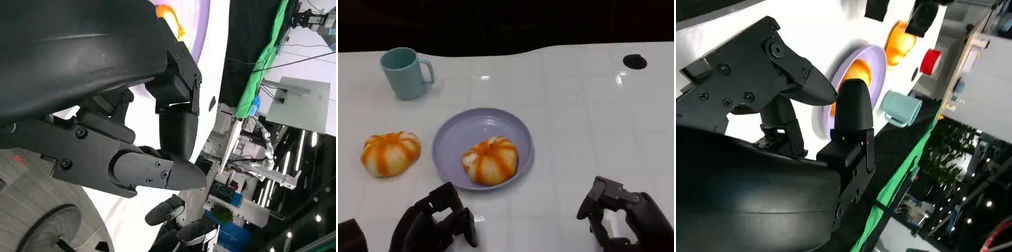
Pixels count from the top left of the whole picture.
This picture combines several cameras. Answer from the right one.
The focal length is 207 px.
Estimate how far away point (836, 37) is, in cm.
28.8
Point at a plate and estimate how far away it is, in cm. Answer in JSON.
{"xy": [878, 58], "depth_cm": 39.7}
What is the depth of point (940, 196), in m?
2.983
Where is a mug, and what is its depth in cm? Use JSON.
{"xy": [901, 107], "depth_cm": 56.7}
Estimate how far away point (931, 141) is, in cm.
393.1
